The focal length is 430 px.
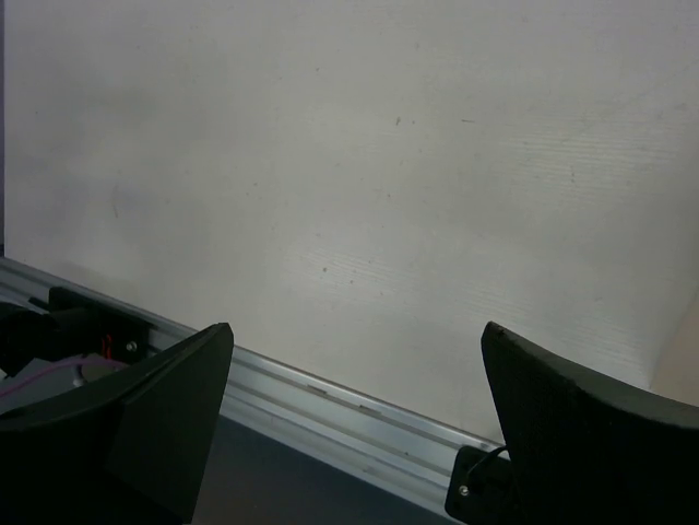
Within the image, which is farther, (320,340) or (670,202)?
(320,340)

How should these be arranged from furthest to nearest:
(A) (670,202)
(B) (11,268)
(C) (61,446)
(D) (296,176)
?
(B) (11,268) → (D) (296,176) → (A) (670,202) → (C) (61,446)

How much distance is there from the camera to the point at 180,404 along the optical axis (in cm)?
10.5

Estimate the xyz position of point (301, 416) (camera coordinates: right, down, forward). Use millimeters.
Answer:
(-62, 161, 470)

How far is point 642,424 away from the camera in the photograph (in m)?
0.063

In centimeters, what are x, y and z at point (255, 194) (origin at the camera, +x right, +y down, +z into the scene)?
(-11.2, -8.2, 46.7)

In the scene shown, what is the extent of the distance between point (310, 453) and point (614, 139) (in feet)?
1.363

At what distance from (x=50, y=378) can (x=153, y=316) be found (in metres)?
0.262

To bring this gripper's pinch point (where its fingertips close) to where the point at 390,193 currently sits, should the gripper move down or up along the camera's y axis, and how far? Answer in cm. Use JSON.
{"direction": "up", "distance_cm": 8.9}

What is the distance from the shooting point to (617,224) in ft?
1.078

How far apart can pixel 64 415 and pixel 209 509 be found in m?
0.579

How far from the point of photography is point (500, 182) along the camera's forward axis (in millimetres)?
361

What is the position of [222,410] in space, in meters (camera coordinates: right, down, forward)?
(-0.164, 0.171, 0.517)

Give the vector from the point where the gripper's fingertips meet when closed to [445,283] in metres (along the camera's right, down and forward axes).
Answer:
(0.080, -0.005, 0.242)

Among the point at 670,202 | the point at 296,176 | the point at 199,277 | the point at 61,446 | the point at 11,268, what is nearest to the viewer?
the point at 61,446

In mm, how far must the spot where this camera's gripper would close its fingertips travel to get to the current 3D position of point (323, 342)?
311

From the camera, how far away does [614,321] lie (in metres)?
0.337

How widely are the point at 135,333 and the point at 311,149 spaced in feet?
1.105

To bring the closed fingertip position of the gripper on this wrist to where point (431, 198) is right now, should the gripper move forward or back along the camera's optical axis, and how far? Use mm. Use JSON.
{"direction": "forward", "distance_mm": 238}

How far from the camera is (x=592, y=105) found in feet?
1.072

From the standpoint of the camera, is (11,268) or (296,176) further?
(11,268)

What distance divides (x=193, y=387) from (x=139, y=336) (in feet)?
1.647

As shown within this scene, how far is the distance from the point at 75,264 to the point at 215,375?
1.994 feet

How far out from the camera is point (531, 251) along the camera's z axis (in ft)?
1.171

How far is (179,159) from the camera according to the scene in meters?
0.508

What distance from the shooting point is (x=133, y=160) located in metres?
0.541

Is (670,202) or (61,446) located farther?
(670,202)
